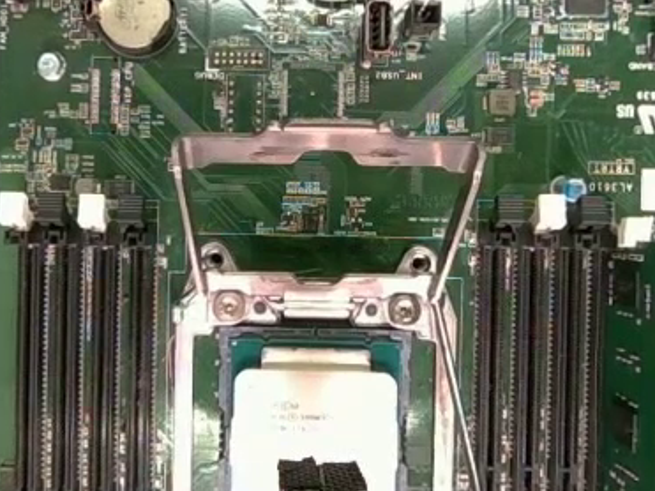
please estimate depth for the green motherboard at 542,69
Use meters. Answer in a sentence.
The depth at the green motherboard at 542,69 is 0.193 meters.
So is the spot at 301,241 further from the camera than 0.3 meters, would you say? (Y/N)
N
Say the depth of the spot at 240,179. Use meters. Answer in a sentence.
The spot at 240,179 appears at a camera distance of 0.190 meters.
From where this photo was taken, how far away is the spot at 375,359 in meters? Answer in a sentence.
From where the picture was taken, the spot at 375,359 is about 0.187 meters away.
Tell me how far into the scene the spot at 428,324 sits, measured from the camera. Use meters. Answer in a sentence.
The distance from the camera to the spot at 428,324 is 0.190 meters.
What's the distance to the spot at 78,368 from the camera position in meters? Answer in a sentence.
The camera sees the spot at 78,368 at a depth of 0.187 meters.
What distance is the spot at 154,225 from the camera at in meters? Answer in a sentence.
Seen from the camera, the spot at 154,225 lies at a depth of 0.188 meters.
